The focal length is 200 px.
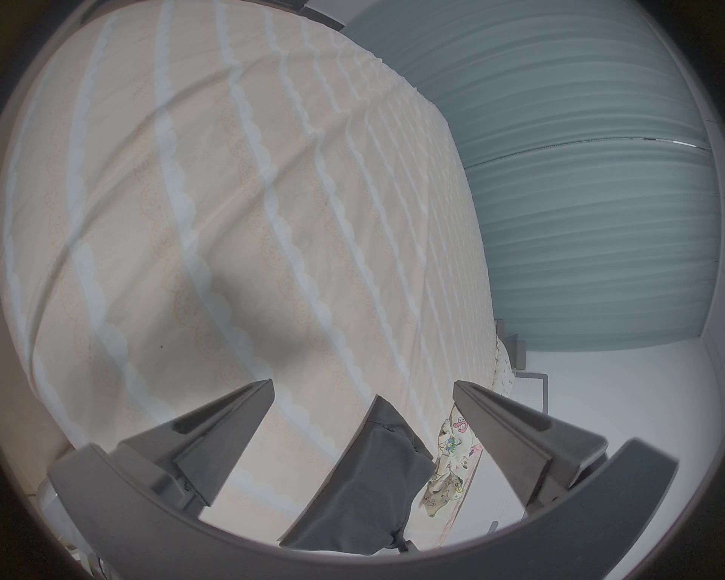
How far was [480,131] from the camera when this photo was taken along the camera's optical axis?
3.051 feet

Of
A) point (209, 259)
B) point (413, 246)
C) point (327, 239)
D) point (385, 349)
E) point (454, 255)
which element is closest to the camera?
point (209, 259)

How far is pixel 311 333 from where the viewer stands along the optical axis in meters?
0.173

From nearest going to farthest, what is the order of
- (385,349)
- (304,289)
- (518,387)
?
1. (304,289)
2. (385,349)
3. (518,387)

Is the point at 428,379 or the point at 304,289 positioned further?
the point at 428,379

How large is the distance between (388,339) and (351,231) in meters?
0.147

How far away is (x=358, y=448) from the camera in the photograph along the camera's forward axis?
0.616 ft

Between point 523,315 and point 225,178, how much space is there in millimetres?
2017

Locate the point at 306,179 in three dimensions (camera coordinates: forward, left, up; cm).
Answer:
(17.5, 5.3, 10.9)

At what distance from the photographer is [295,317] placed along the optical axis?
0.532 feet

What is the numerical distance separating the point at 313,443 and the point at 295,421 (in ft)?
0.122

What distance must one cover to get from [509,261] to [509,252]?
0.250ft

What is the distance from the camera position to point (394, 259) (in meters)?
0.277

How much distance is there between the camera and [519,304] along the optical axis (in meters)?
1.381

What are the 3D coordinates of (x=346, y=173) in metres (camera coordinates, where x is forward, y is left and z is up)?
(0.216, 0.017, 0.142)

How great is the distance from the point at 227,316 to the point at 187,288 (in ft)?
0.110

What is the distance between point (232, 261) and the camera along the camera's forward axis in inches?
4.94

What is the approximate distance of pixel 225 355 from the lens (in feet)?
0.384

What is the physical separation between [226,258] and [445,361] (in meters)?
0.464

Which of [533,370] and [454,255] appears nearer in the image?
[454,255]

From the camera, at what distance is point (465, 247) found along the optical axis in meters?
0.650

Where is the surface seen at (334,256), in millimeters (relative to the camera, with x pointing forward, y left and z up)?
(198, 26, 34)

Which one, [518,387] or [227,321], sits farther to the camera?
[518,387]
